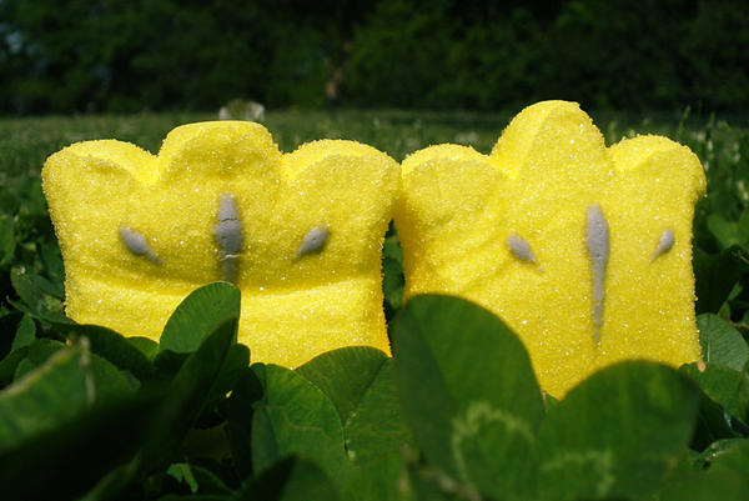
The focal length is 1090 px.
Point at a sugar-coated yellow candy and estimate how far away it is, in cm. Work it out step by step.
Pixel: (227, 234)
Endpoints: (50, 214), (380, 251)
Size in the image = √((380 - 50)² + (251 - 214)²) = 332 px
Real size ≈ 4.2 cm
Distance = focal length · real size / size in the image = 1090 · 4.2 / 332 = 13.8 cm
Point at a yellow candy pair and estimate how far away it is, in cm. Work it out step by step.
Pixel: (337, 211)
Endpoints: (58, 226), (687, 246)
Size in the image = √((687 - 58)² + (246 - 226)²) = 629 px
Real size ≈ 8.1 cm
Distance = focal length · real size / size in the image = 1090 · 8.1 / 629 = 14.0 cm
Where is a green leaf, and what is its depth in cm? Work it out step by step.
Pixel: (189, 394)
Endpoints: (146, 470), (232, 317)
Size in the image = √((232 - 146)² + (470 - 317)²) = 176 px
Real size ≈ 1.6 cm
Distance = focal length · real size / size in the image = 1090 · 1.6 / 176 = 9.9 cm
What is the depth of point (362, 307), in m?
0.143
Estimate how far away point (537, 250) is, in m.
0.142
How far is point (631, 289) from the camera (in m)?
0.143
